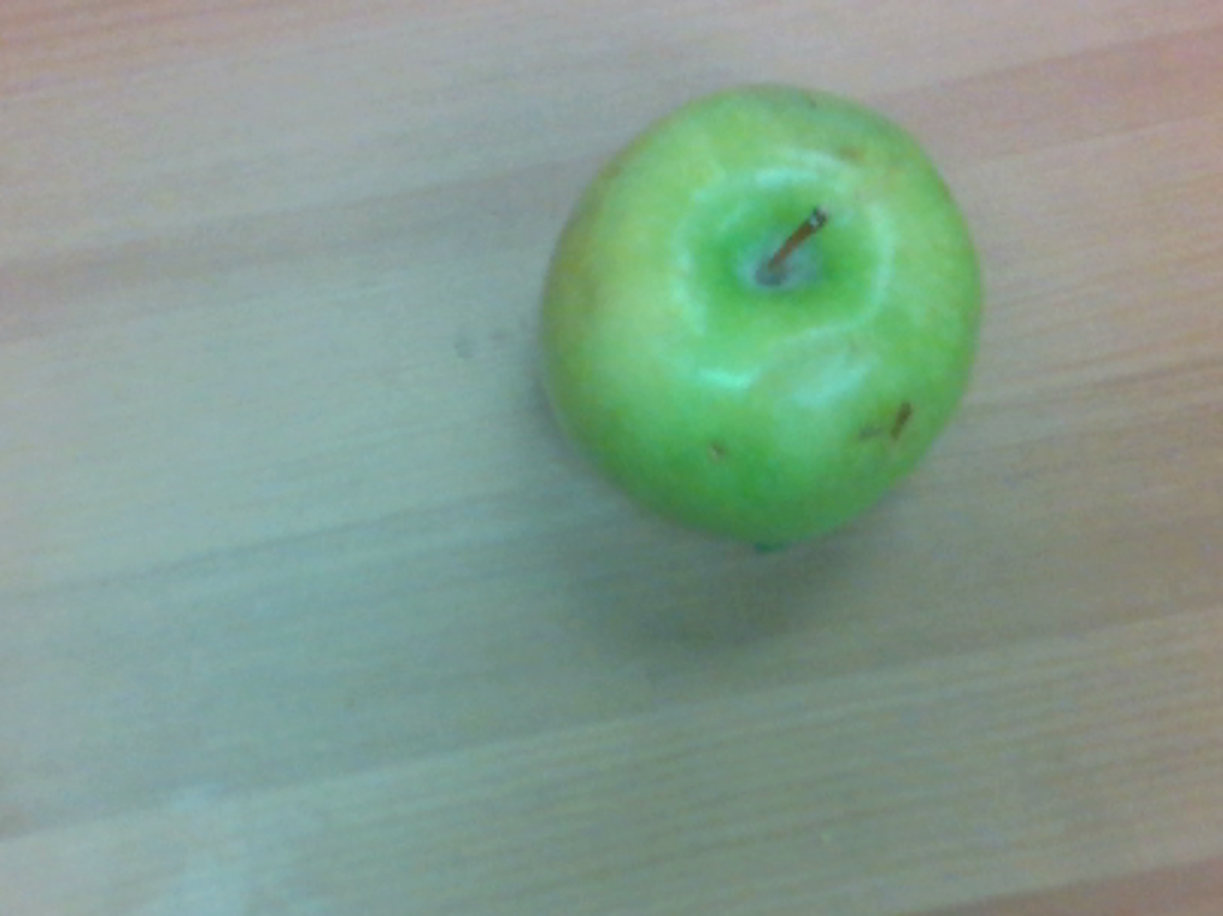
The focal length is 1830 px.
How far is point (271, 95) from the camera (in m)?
0.320
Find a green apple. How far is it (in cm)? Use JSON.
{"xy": [760, 319], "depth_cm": 26.5}
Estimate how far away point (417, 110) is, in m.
0.320
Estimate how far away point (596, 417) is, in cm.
27.4
